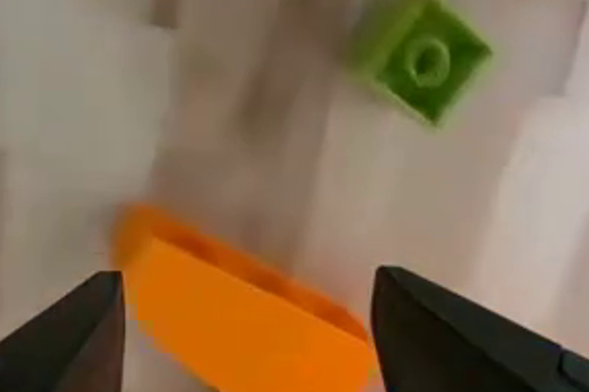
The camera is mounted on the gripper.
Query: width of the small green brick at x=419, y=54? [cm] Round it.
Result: 4 cm.
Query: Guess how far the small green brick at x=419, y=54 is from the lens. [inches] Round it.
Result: 8 in.
